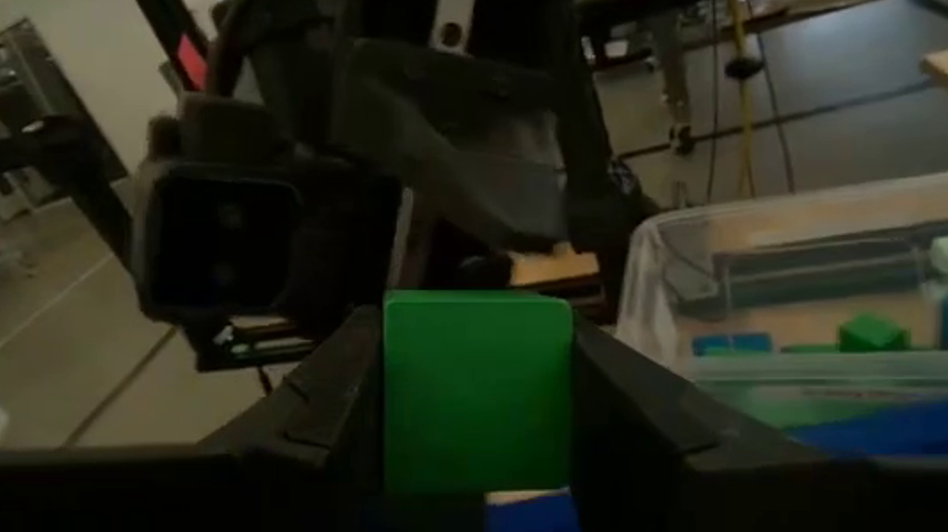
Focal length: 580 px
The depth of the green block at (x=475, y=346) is 0.087 m.
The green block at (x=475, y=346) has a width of 0.029 m.
